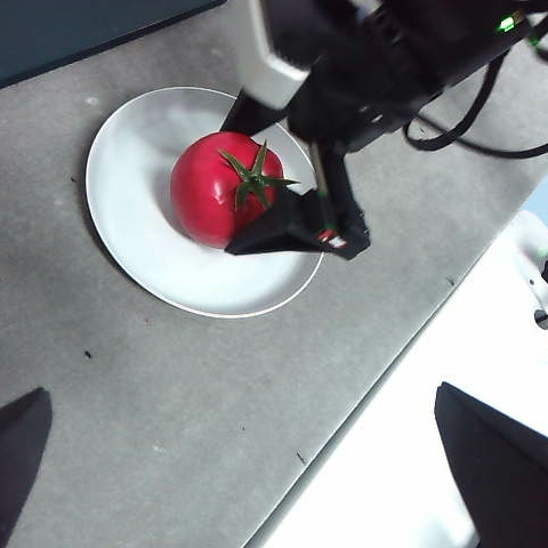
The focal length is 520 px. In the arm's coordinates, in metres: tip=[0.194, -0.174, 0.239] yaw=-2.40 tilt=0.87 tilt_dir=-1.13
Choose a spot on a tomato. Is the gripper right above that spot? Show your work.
Tomato: pixel (207, 179)
Going straight down, the gripper lands at: (124, 478)
Offset right in the image ≈ 0.024 m
Offset up in the image ≈ 0.168 m
Image right, in the arm's axes = (cos(yaw), sin(yaw)) = (cos(-2.40), sin(-2.40)) = (-0.737, -0.675)
Image up, in the arm's axes = (-sin(yaw), cos(yaw)) = (0.675, -0.737)
Move = offset right * image right + offset up * image up = 0.024 * (-0.737, -0.675) + 0.168 * (0.675, -0.737) = (0.096, -0.140) m
New position = tip + move = (0.194, -0.174) + (0.096, -0.140) = (0.290, -0.314) m
Distance to move = sqrt(0.096^2 + (-0.140)^2) = 0.170 m
Lined up (within 0.02 m)? 0.170 >= 0.02, so no
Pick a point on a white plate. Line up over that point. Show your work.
White plate: pixel (138, 145)
Going straight down, the gripper lands at: (124, 478)
Offset right in the image ≈ -0.015 m, after correcting for the viewing angle (in raw pixels, the point is right of the landing spot)
Offset up in the image ≈ 0.229 m
Image right, in the arm's axes = (cos(yaw), sin(yaw)) = (cos(-2.40), sin(-2.40)) = (-0.737, -0.675)
Image up, in the arm's axes = (-sin(yaw), cos(yaw)) = (0.675, -0.737)
Move = offset right * image right + offset up * image up = -0.015 * (-0.737, -0.675) + 0.229 * (0.675, -0.737) = (0.166, -0.159) m
New position = tip + move = (0.194, -0.174) + (0.166, -0.159) = (0.360, -0.333) m
Distance to move = sqrt(0.166^2 + (-0.159)^2) = 0.230 m
Already lined up (within 0.02 m)? 0.230 >= 0.02, so no
